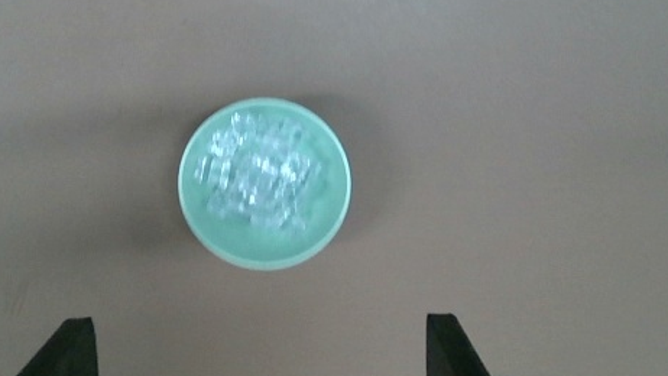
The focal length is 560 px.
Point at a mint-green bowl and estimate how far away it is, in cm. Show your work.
Pixel: (242, 243)
Endpoints: (178, 184), (350, 184)
Apparent size = 350 - 178 = 172 px
Real size ~ 13.6 cm
Depth = focal length * real size / apparent size = 560 * 13.6 / 172 = 44.3 cm
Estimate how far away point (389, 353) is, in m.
0.512
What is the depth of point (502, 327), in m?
0.508
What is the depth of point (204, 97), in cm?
47.8
